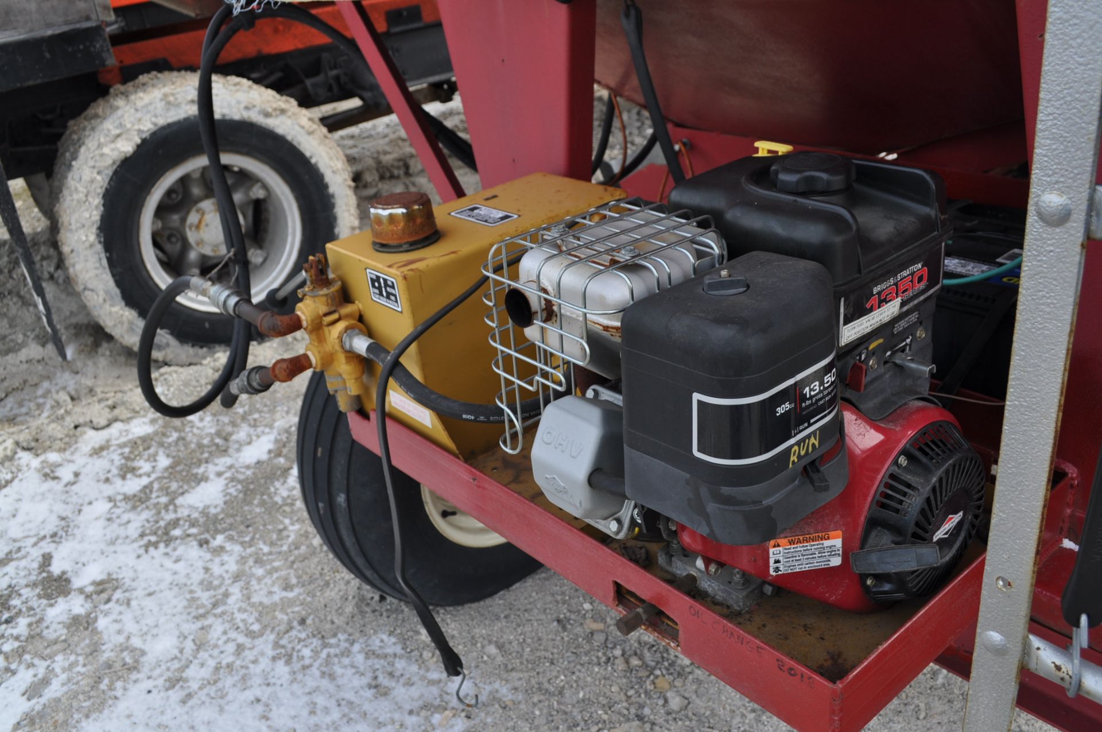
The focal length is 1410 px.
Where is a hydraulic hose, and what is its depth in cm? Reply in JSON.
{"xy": [231, 234], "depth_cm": 149.3}
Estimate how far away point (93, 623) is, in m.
1.62
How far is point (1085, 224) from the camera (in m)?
0.84
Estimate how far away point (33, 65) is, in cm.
199.4
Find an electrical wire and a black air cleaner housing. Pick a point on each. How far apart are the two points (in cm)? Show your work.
Electrical wire: pixel (983, 275), depth ≈ 130.3 cm
Black air cleaner housing: pixel (733, 399), depth ≈ 96.1 cm
Offset in the image plane ≈ 29.5 cm
Depth offset = 130.3 − 96.1 = 34.2 cm
Distance = √(offset in the image plane² + depth offset²) = √(29.5² + 34.2²) = 45.2 cm
